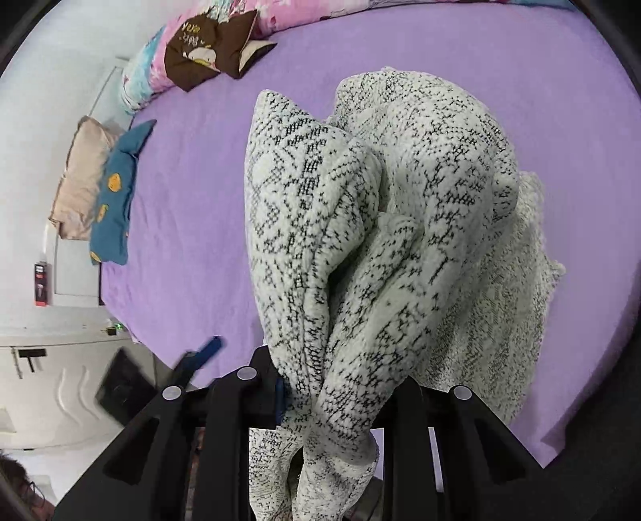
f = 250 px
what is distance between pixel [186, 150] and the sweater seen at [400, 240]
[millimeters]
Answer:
794 millimeters.
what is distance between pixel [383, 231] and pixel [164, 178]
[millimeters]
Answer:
870 millimeters.
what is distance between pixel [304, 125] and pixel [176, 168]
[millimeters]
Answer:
769 millimeters.
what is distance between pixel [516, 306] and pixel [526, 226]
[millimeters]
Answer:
103 millimeters.
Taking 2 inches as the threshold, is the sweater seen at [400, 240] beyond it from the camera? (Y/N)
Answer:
Y.
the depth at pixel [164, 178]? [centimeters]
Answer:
69.0 centimeters.
